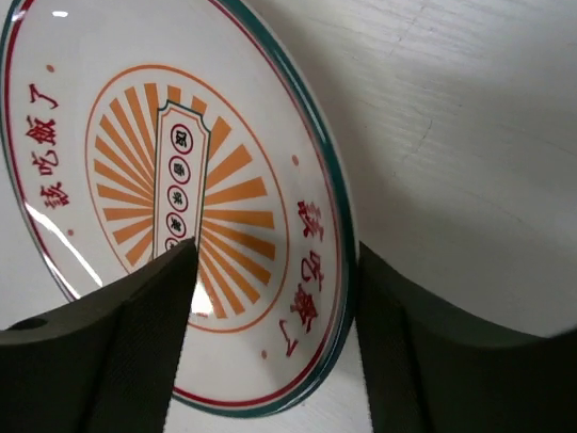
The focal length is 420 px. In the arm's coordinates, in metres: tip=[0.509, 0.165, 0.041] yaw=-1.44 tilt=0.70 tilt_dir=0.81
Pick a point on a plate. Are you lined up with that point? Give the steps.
Plate: pixel (163, 123)
Spot straight below the gripper: (285, 240)
Error right in the image ≈ -0.063 m
Error up in the image ≈ 0.037 m
Image right, in the arm's axes = (cos(yaw), sin(yaw)) = (cos(-1.44), sin(-1.44)) = (0.130, -0.991)
Image up, in the arm's axes = (-sin(yaw), cos(yaw)) = (0.991, 0.130)
Move = error right · image right + error up · image up = -0.063 · (0.130, -0.991) + 0.037 · (0.991, 0.130) = (0.028, 0.067) m
Goal = tip + move = (0.509, 0.165) + (0.028, 0.067) = (0.537, 0.232) m
Length of the move = √(0.028² + 0.067²) = 0.073 m
Lined up (within 0.02 m)? 0.073 ≥ 0.02, so no
